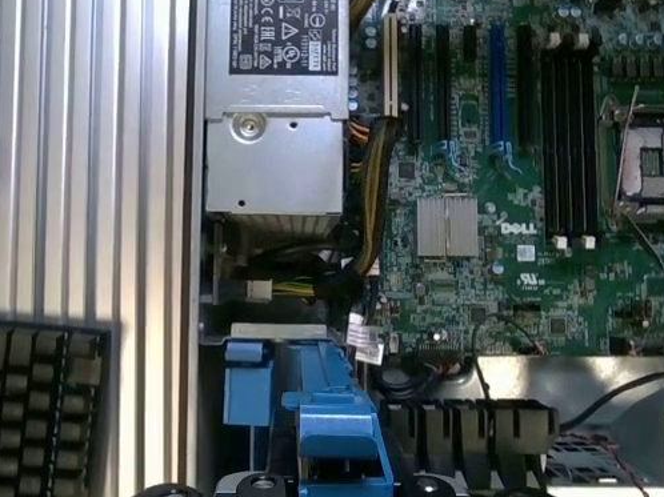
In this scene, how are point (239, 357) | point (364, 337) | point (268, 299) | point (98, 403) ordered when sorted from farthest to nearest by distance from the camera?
point (98, 403), point (364, 337), point (268, 299), point (239, 357)

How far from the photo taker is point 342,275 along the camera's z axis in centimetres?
31.8

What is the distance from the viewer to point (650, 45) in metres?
0.412

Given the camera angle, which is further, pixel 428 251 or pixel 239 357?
pixel 428 251

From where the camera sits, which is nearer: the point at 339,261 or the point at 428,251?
the point at 339,261

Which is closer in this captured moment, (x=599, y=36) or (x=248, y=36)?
(x=248, y=36)

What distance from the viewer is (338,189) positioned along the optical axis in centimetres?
23.9

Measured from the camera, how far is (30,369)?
14.10 inches

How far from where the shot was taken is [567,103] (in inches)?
15.88

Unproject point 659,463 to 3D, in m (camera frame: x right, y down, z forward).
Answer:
(0.191, 0.126, 0.318)

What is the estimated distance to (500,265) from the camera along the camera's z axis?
1.283 feet

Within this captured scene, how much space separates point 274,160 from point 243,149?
15mm

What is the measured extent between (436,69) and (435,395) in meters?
0.241

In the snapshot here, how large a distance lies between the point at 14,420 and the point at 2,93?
0.255m

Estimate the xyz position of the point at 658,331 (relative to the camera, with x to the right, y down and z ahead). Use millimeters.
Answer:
(240, 61, 400)

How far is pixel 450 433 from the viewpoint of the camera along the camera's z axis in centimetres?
31.1

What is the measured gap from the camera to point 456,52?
0.402 metres

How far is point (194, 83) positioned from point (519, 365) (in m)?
0.307

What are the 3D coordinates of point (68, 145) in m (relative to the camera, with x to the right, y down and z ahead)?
(-0.209, -0.082, 0.402)

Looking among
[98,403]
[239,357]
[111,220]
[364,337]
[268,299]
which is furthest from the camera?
[111,220]

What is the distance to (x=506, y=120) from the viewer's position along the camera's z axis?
0.396 metres

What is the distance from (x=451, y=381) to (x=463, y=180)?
0.486ft

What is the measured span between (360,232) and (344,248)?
0.014 m
